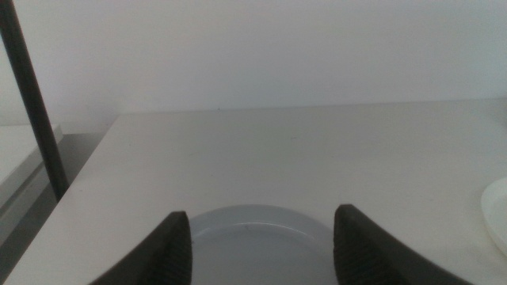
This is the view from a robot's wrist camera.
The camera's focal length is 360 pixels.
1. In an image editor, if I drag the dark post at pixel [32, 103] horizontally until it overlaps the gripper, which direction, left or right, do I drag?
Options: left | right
right
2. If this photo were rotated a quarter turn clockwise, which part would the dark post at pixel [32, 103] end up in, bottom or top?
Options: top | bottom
top
